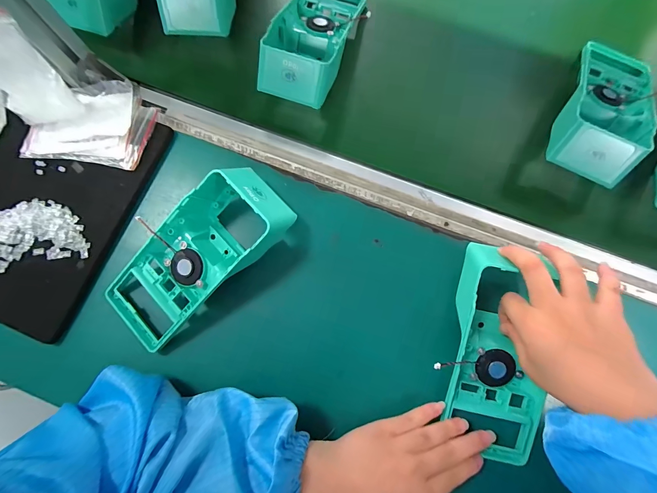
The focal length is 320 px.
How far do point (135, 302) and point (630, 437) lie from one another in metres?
0.394

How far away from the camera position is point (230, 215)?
13.21 inches

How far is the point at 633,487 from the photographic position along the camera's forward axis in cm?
19.3

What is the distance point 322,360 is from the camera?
1.071 feet

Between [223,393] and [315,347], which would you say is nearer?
[223,393]

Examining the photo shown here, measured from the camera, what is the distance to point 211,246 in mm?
316

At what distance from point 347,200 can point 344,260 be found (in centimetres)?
6.4

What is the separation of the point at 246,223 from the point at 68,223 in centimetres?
18.0

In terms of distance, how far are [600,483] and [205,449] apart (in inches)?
10.63

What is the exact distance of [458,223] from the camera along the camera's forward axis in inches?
13.61

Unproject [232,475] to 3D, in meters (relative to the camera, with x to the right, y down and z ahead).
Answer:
(-0.070, 0.166, 0.229)

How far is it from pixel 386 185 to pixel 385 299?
126 mm

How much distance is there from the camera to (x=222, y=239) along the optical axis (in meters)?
0.323

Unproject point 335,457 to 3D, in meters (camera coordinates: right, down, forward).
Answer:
(0.006, 0.167, 0.251)

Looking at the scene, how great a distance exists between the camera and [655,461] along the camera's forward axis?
17.4 cm

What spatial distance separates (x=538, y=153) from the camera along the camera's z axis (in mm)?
372

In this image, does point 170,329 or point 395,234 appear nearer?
point 170,329

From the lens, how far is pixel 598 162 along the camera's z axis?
1.088 ft

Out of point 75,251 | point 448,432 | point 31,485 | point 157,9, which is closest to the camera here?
point 31,485

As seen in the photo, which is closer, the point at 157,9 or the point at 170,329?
the point at 170,329

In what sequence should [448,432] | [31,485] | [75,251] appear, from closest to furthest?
[31,485] < [448,432] < [75,251]

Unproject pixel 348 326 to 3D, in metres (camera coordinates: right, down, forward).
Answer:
(0.021, 0.084, 0.333)

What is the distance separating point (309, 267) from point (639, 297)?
0.345 m
